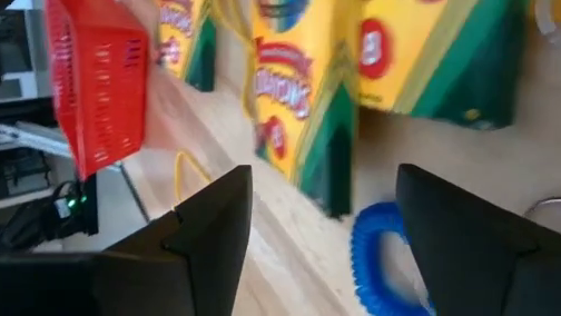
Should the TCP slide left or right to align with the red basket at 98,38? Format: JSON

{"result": "left"}

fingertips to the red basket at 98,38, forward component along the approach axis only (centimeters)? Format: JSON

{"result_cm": 17.2}

